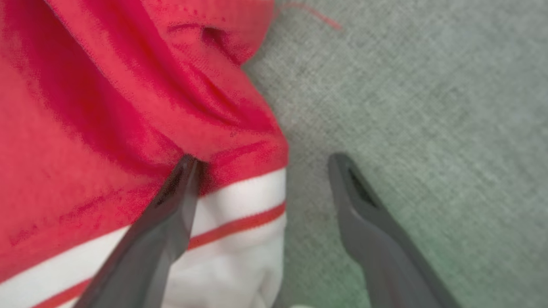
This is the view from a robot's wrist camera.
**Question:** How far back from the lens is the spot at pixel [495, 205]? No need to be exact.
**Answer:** 9 centimetres

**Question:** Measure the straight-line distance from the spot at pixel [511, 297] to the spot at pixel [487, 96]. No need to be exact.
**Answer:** 6 centimetres

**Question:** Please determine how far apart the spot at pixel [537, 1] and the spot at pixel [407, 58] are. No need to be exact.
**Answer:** 3 centimetres

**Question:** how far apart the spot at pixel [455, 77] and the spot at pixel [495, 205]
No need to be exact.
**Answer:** 4 centimetres

